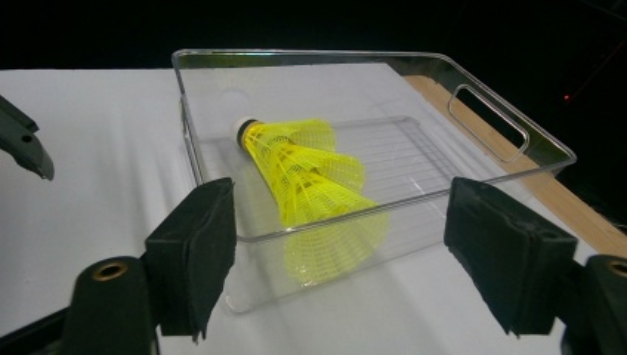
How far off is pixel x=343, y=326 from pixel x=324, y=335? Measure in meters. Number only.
0.013
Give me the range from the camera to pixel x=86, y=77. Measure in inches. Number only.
11.5
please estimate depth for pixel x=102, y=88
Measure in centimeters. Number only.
28.6
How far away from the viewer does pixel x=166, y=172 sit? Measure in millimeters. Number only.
239
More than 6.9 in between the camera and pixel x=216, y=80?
Yes
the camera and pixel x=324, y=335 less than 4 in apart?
No
